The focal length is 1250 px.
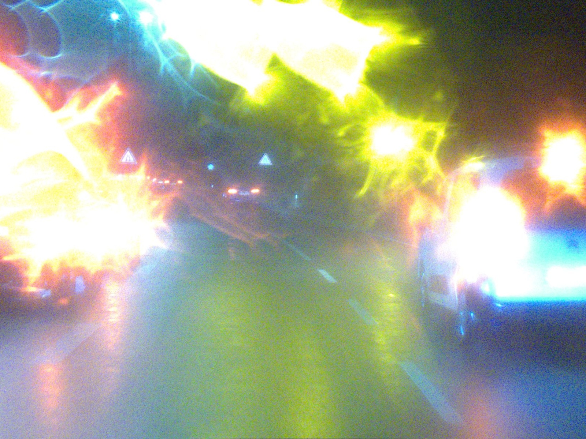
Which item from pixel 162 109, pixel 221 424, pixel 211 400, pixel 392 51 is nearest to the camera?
pixel 221 424

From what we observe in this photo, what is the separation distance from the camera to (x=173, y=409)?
866 centimetres

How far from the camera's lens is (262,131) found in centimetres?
7728

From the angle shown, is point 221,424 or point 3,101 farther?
point 3,101

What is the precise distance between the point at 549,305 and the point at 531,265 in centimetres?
38

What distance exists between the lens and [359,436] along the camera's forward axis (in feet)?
25.4

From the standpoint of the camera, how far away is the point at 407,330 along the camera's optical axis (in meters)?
11.0

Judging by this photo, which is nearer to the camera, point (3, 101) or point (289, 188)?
point (3, 101)

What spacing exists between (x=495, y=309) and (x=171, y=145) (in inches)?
1905

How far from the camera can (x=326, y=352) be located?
11.6m

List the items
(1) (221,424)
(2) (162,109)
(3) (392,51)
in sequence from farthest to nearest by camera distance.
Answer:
(2) (162,109) > (3) (392,51) > (1) (221,424)

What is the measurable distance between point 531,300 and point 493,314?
349 mm

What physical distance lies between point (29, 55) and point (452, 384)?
2088cm

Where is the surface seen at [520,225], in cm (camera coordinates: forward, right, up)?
(1099, 200, -5)

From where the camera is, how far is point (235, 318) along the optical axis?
15050 mm

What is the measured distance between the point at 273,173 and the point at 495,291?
66.7 m

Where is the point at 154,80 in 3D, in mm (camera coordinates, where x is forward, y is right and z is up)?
(58122, -6409, 6395)

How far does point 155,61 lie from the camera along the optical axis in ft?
192

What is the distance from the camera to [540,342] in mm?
10892

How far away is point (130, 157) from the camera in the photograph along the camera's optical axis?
2298 inches

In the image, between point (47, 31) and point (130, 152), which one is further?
point (130, 152)

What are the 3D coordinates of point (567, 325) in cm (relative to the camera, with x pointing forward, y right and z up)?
(1085, 238, -91)

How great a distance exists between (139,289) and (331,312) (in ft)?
12.3
